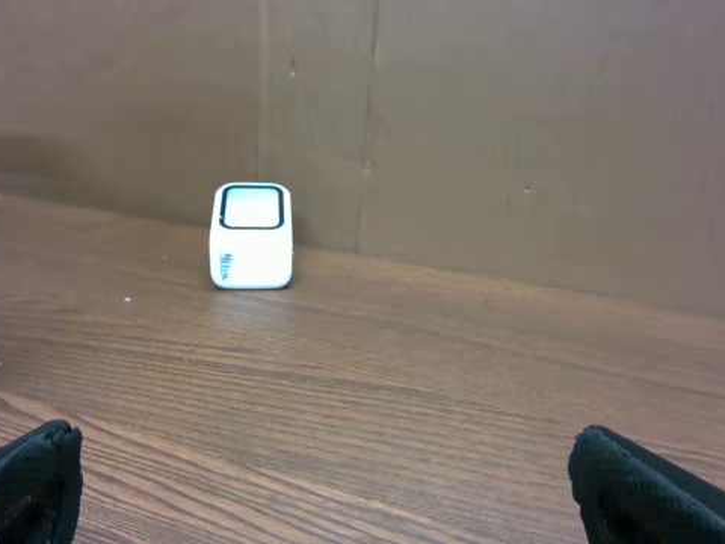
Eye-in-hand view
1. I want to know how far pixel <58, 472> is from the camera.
85 mm
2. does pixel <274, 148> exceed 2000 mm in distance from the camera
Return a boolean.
False
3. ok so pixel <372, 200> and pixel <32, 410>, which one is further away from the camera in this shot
Pixel <372, 200>
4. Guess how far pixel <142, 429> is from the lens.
342 mm
